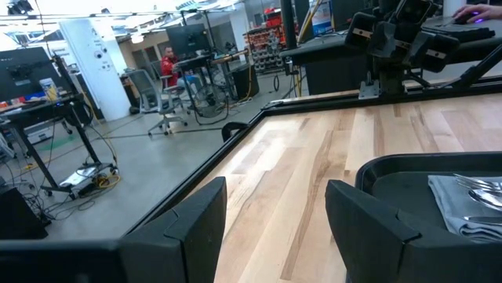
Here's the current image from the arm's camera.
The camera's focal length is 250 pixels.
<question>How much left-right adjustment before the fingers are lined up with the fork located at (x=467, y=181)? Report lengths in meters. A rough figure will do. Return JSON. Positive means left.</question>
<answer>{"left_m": -0.26}</answer>
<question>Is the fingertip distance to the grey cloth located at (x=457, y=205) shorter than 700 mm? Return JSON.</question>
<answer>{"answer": true}</answer>
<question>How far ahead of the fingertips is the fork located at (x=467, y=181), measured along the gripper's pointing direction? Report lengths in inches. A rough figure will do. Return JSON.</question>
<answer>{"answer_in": 7}</answer>
